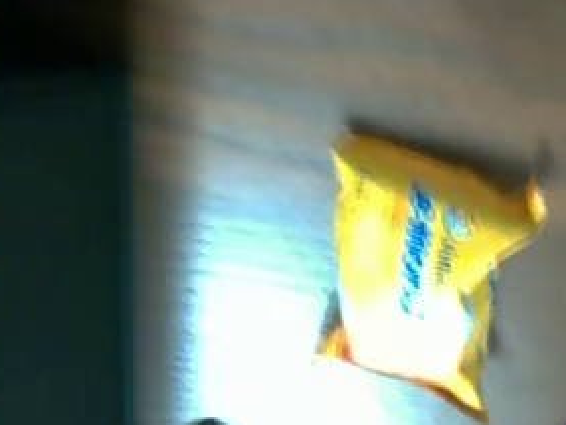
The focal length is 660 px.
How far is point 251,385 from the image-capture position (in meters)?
0.229

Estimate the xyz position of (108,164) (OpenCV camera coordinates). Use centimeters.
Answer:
(-5.0, -1.4, 20.2)

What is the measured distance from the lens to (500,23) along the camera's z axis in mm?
181

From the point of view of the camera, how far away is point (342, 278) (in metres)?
0.185

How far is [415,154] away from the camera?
0.623 feet

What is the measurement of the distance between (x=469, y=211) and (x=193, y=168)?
3.45 inches

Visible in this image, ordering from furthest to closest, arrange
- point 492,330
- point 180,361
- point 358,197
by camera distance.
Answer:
point 180,361, point 492,330, point 358,197

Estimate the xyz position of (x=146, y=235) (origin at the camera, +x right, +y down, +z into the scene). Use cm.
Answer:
(-4.3, 0.8, 22.1)

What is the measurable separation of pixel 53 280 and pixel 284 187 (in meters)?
0.070

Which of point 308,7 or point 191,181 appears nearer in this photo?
point 308,7

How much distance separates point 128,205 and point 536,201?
4.96 inches

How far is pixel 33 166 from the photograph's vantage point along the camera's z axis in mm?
162

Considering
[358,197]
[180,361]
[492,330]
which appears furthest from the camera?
[180,361]

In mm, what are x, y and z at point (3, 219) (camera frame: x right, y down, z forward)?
(-60, 2, 153)

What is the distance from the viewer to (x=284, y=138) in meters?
0.203

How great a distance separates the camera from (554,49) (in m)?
0.179

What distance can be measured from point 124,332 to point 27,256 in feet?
0.231

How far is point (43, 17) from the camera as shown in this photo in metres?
0.207

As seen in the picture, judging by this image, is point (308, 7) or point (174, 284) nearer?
point (308, 7)

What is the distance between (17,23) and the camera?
0.688 ft

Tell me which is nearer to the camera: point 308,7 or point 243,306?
point 308,7

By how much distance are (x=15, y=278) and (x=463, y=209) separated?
0.368 feet

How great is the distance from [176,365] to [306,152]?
8.8cm
